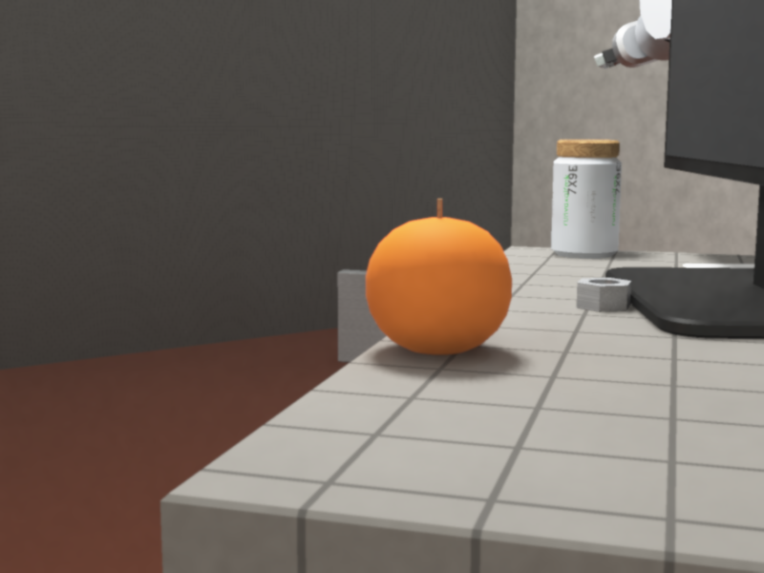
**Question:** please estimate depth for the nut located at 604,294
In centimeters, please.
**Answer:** About 63.8 centimetres from the camera.

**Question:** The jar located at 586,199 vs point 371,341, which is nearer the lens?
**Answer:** The jar located at 586,199 is in front.

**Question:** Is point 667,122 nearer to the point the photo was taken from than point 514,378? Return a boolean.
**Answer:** false

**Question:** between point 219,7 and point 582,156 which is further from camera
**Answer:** I'd go with point 219,7.

